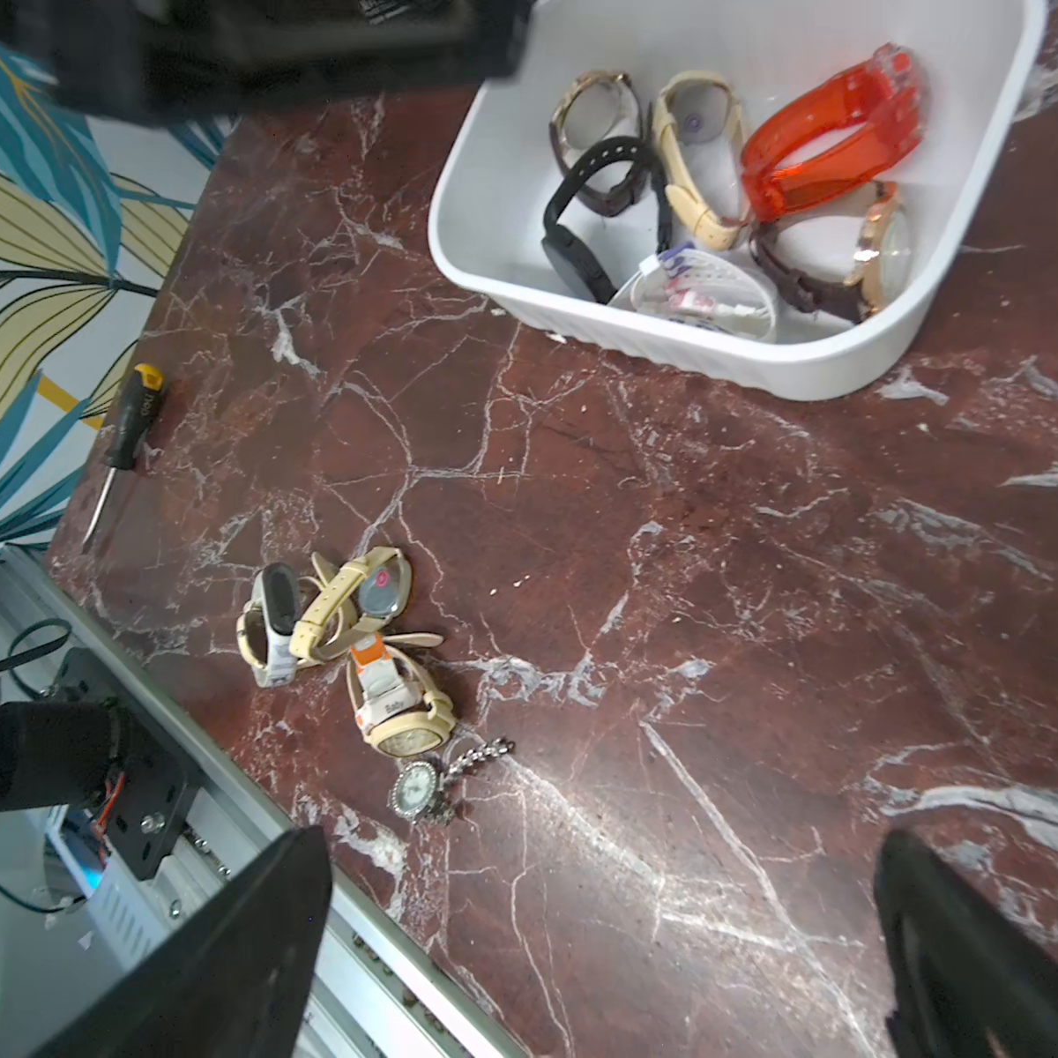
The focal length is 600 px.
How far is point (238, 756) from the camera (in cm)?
37.8
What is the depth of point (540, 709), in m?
0.290
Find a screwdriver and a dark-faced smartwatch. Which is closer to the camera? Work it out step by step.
Screwdriver: at (143, 387), depth: about 50.1 cm
Dark-faced smartwatch: at (572, 258), depth: about 28.6 cm
Compare the depths: 28.6 < 50.1
Closer to the camera: dark-faced smartwatch
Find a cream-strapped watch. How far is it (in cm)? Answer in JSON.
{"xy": [696, 108], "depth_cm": 29.9}
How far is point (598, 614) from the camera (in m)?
0.288
